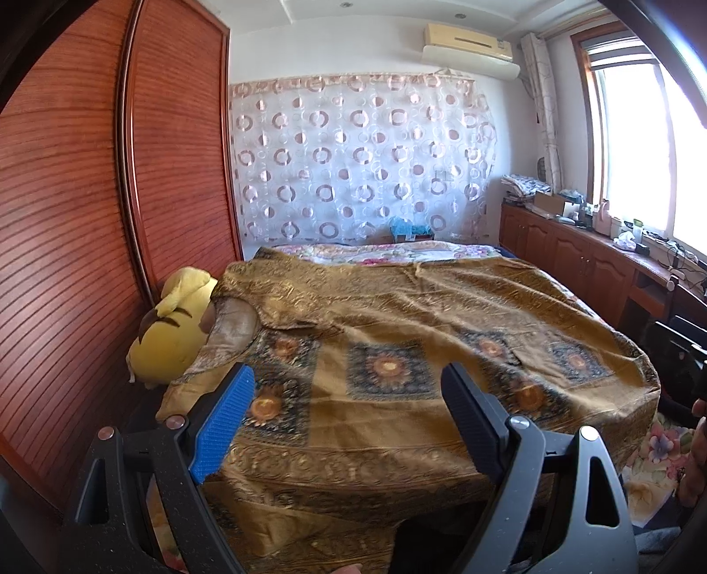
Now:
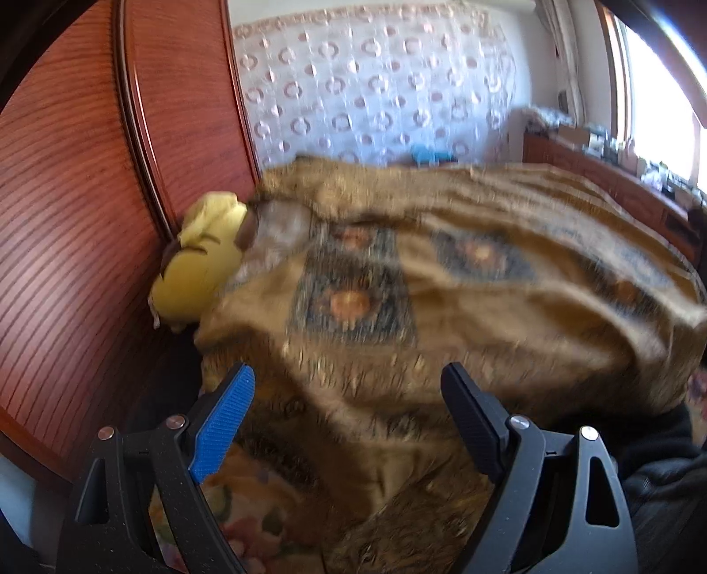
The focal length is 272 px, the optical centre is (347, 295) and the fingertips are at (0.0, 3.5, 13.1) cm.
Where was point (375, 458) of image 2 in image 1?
[263, 516]
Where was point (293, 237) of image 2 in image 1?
[239, 338]
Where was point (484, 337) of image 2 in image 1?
[359, 444]
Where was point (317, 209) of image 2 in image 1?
[261, 314]
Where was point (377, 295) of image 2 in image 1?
[286, 403]
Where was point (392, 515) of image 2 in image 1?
[288, 560]
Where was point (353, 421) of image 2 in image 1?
[250, 489]
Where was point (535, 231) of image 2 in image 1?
[451, 341]
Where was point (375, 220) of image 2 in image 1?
[308, 328]
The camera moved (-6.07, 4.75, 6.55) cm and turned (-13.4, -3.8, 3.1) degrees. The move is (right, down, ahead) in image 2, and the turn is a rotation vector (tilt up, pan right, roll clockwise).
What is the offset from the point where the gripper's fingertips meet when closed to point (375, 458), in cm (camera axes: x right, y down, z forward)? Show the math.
Same point in image 1: (263, 516)
Lens distortion: too large to triangulate
Depth by eye ≈ 12.6 cm
Right of the camera ≈ 1.5 cm
Down from the camera ≈ 8.7 cm
Offset = (right, down, depth) − fingertips = (1.5, 8.7, 12.6) − (0.0, 3.5, 13.1) = (1.5, 5.2, -0.5) cm
Would closing now pinch that exact spot? no
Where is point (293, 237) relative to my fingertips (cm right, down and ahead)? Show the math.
Same point in image 1: (239, 338)
Lens distortion: too large to triangulate
Depth by eye ≈ 29.2 cm
Right of the camera ≈ -6.0 cm
Down from the camera ≈ -6.4 cm
Offset = (right, down, depth) − fingertips = (-6.0, -6.4, 29.2) − (0.0, 3.5, 13.1) = (-6.0, -9.9, 16.1) cm
Would closing now pinch that exact spot? no
